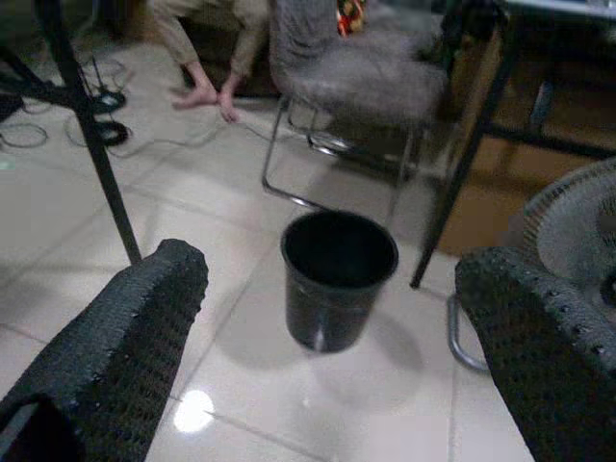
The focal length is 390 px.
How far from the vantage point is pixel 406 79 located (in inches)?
42.03

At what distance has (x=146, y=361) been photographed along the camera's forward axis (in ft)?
0.223

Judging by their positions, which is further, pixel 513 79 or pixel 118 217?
pixel 118 217

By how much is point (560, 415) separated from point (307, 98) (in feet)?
3.410

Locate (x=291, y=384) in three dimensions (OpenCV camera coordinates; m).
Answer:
(-0.035, 0.345, 0.838)

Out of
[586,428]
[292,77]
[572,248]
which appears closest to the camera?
[586,428]

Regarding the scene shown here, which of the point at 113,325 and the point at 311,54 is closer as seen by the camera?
the point at 113,325

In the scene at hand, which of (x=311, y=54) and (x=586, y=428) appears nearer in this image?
(x=586, y=428)

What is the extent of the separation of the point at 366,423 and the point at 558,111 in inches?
28.34

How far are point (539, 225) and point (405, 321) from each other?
42.4 cm

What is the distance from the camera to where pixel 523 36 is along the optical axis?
624mm

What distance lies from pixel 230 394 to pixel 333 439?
231 millimetres

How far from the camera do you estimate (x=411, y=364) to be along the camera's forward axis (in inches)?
34.76

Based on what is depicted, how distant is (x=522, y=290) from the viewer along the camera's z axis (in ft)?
0.249

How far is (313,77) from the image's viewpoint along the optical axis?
104.0cm

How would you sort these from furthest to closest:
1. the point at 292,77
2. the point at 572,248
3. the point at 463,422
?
the point at 292,77
the point at 463,422
the point at 572,248

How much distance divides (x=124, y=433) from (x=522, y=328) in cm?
7.4

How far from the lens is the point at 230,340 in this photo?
907mm

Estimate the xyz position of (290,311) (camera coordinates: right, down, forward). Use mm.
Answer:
(-39, 196, 885)

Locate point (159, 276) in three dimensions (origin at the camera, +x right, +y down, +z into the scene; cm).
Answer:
(-2.9, 1.0, 7.5)

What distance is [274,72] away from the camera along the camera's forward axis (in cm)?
105.8

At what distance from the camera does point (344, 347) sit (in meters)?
0.892
